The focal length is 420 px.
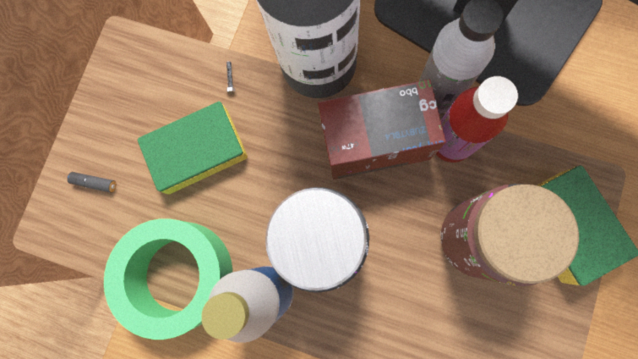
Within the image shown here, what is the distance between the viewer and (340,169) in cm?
41.4

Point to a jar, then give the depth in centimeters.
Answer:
[511,235], 32.1 centimeters

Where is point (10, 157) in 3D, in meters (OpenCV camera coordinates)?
(-0.490, -0.034, 0.672)

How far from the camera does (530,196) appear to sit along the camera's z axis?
12.80 inches

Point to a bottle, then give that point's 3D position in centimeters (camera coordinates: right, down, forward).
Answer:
[462,51], at (11.8, -10.5, 34.4)

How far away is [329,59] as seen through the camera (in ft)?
1.280

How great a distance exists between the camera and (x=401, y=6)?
1.584 ft

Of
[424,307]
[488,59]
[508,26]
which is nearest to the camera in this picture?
[488,59]

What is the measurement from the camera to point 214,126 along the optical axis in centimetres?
45.4

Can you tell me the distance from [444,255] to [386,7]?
288 mm

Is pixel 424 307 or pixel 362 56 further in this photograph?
pixel 362 56

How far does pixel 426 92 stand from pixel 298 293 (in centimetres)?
24.3

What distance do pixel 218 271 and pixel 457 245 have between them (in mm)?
228

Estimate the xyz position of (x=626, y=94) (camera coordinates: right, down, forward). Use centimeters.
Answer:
(34.1, -9.4, 45.9)

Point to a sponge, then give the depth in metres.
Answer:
[192,148], 0.451 metres

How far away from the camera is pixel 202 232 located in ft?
1.377

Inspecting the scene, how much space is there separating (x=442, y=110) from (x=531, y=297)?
0.218 m

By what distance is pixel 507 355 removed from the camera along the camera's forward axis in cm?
42.1

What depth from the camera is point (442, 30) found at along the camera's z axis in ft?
1.199
